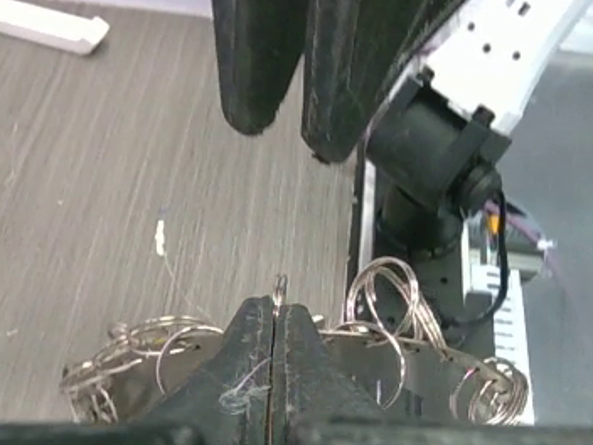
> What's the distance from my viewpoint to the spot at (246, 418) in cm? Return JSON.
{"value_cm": 8.2}
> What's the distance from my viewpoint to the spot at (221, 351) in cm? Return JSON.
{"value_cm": 11.1}
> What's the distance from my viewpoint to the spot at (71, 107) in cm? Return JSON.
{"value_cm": 60.4}
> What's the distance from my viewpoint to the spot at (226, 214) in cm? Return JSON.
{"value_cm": 54.5}
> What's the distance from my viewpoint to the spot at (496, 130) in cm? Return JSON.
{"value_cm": 41.2}
